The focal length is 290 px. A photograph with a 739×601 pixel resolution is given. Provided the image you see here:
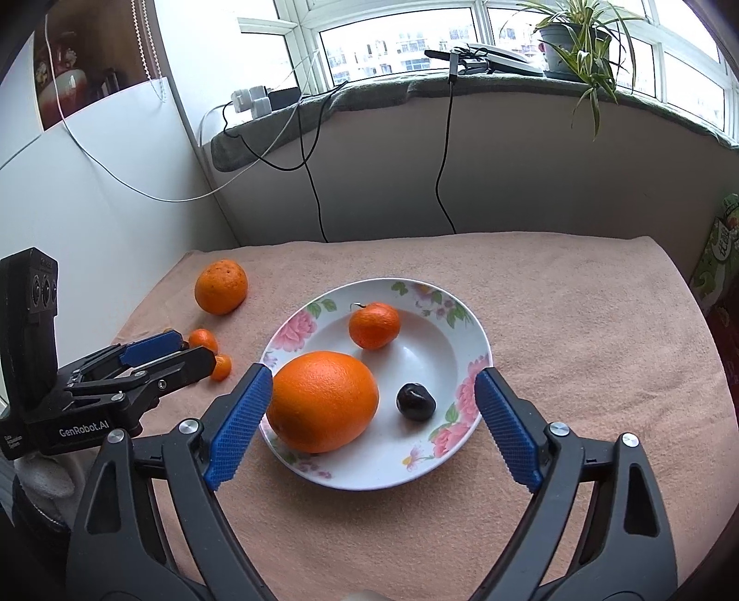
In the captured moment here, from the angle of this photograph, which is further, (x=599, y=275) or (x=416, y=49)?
(x=416, y=49)

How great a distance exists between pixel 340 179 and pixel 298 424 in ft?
1.357

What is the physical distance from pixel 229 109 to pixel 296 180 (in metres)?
0.295

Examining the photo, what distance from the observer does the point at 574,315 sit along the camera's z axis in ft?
0.692

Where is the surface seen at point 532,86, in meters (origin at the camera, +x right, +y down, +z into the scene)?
(0.234, -0.298, 0.282)

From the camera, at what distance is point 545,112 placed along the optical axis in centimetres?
30.0

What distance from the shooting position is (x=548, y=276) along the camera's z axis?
25.2 centimetres

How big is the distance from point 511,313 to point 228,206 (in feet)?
1.974

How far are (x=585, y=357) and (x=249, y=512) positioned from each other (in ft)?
0.933

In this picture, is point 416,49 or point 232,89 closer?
point 232,89

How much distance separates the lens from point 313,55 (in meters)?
0.850

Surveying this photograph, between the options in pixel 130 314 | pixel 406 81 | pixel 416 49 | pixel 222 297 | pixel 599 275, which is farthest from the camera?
pixel 416 49

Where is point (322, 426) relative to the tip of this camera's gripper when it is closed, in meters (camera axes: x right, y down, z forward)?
(-0.027, 0.035, 0.009)

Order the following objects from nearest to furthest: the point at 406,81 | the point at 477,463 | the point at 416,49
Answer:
the point at 477,463 < the point at 406,81 < the point at 416,49

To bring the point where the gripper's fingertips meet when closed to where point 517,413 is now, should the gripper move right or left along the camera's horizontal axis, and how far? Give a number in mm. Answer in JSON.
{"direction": "right", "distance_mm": 46}

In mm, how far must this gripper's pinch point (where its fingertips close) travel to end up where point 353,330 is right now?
91

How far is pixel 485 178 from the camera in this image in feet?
1.301

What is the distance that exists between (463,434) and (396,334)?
3.84 inches

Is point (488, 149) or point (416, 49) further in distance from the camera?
point (416, 49)

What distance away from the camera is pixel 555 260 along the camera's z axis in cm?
26.7

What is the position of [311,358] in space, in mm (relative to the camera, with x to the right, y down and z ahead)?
(-36, 40, 166)

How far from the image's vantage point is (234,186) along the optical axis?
1.717 ft

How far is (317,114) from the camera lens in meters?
0.388

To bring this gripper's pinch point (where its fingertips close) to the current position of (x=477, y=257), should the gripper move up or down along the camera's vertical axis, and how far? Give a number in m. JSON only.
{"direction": "up", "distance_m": 0.075}

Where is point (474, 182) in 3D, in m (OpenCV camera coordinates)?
(0.163, -0.173, 0.406)

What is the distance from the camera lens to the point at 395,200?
460 mm
